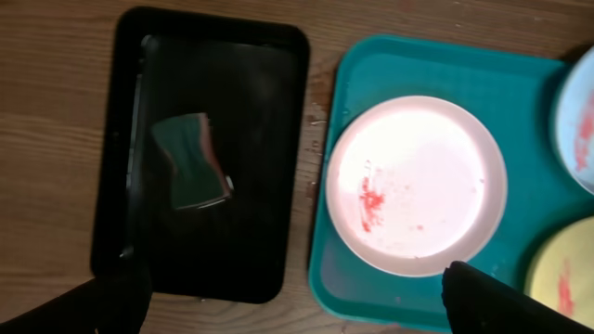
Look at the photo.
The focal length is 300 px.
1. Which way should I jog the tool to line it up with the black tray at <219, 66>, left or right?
left
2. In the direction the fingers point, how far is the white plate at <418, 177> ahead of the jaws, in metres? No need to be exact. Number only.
0.22
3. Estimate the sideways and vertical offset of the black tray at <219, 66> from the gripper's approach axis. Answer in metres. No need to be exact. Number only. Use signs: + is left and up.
[0.08, 0.03]
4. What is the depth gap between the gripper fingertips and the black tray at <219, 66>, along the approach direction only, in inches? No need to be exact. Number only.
10
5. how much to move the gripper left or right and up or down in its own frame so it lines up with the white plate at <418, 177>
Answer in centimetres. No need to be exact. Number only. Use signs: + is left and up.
[-13, -8]
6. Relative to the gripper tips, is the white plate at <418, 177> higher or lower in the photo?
higher
